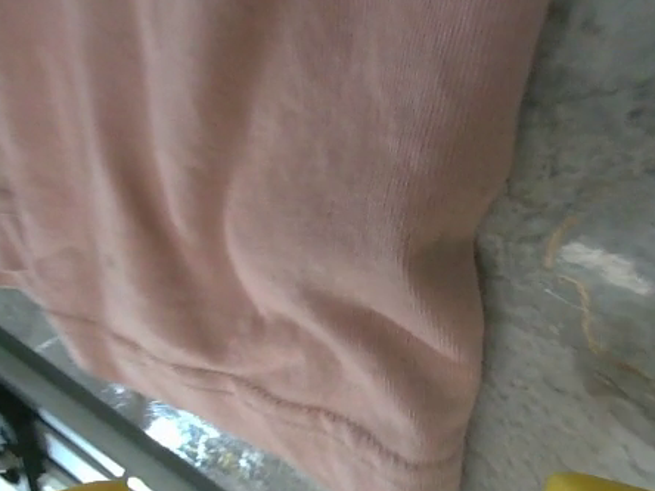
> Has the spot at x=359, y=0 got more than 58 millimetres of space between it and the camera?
yes
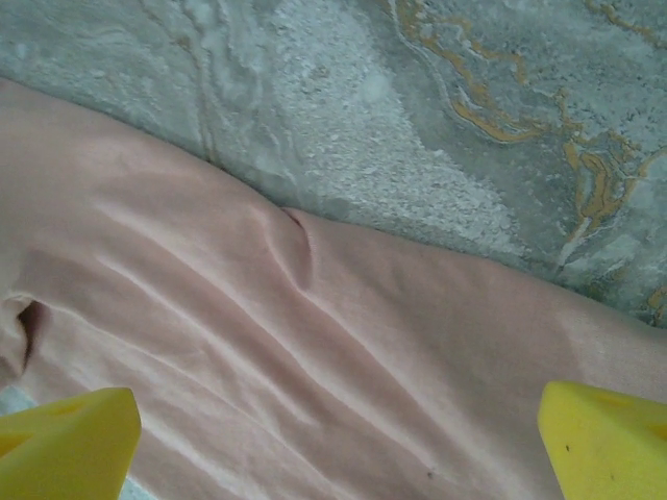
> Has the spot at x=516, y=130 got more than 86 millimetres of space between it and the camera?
yes
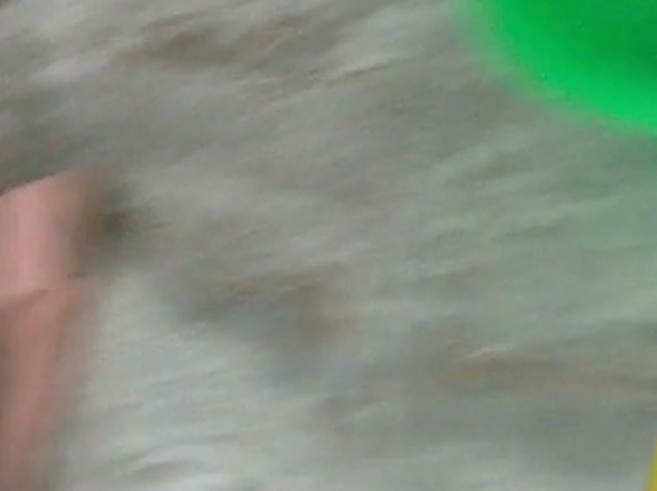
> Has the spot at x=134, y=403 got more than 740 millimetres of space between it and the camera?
no
